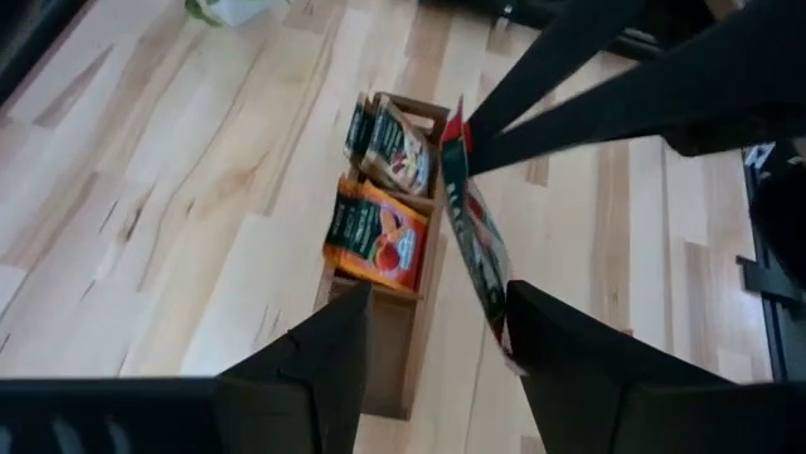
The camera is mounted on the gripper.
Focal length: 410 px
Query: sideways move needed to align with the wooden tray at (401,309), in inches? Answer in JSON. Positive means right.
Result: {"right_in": -0.6}
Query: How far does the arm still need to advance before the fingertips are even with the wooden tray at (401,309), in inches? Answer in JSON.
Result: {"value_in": 7.4}
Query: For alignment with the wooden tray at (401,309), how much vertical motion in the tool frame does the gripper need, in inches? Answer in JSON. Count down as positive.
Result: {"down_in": 4.5}
